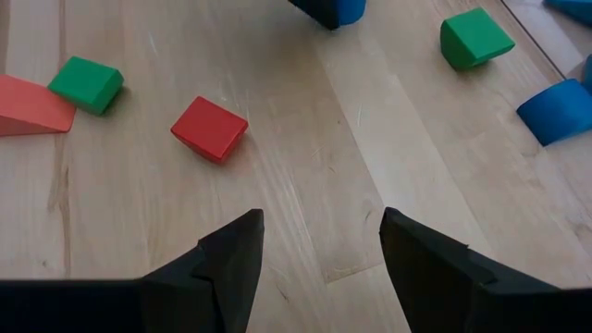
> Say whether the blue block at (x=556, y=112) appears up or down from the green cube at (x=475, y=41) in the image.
down
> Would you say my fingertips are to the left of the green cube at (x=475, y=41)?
yes
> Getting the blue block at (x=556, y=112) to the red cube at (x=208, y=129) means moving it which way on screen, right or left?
left
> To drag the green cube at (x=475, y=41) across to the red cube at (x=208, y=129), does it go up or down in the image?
down
